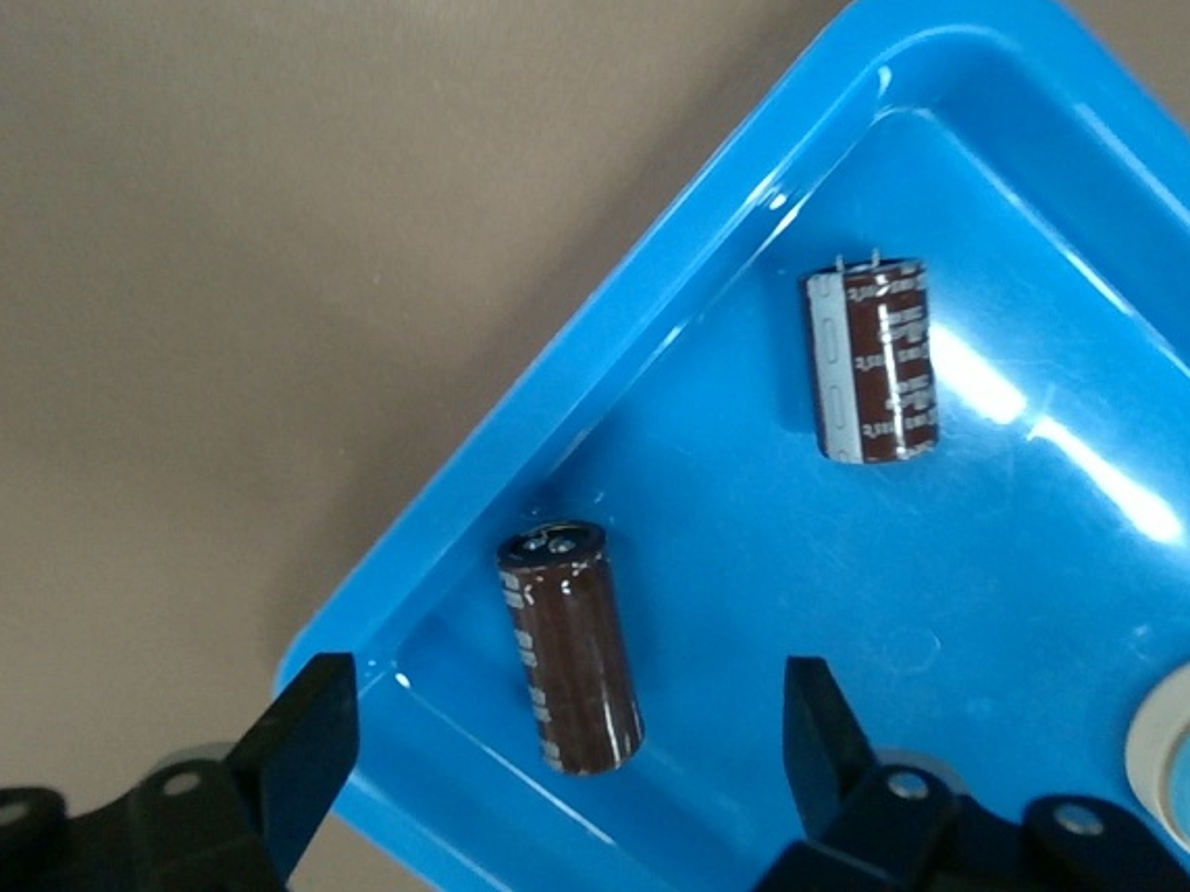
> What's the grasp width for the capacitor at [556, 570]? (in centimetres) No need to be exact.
Approx. 3 centimetres.
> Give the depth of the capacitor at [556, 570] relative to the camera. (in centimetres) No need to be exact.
Approx. 20 centimetres.
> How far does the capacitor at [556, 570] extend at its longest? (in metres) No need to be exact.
Approx. 0.07 metres.
